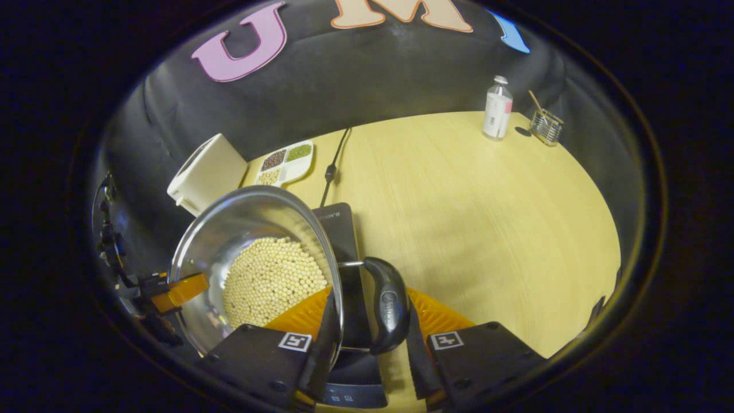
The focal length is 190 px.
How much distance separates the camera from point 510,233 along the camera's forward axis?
226 mm

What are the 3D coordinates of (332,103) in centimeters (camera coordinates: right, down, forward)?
(-9.3, -32.3, 40.6)

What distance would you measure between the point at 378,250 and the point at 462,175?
222 mm

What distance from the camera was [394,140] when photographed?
0.409 metres

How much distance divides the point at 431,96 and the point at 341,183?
0.388m

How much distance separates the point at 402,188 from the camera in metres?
0.323

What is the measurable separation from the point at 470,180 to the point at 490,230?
115 mm

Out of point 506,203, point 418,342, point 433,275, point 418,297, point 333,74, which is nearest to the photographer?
point 418,342

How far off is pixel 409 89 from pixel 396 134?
0.161 m

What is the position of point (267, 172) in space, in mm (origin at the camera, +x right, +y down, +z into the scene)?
(-253, -110, 406)

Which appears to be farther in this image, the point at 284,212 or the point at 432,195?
the point at 432,195

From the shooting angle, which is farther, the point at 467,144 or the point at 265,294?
the point at 467,144

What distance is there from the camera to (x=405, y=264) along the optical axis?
0.245m

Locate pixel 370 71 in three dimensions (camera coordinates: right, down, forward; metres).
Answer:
(0.007, -0.388, 0.330)

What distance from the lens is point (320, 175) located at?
384mm

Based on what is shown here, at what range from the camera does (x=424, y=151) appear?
0.367 meters

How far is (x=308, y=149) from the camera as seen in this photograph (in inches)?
16.72

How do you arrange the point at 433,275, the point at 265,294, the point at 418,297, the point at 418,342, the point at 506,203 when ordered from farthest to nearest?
the point at 506,203
the point at 433,275
the point at 265,294
the point at 418,297
the point at 418,342

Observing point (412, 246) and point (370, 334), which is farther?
point (412, 246)

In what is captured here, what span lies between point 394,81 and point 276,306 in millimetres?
566

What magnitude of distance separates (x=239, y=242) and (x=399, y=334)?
24.2 cm

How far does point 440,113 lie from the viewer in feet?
1.503

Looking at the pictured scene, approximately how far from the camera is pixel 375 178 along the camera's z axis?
349mm
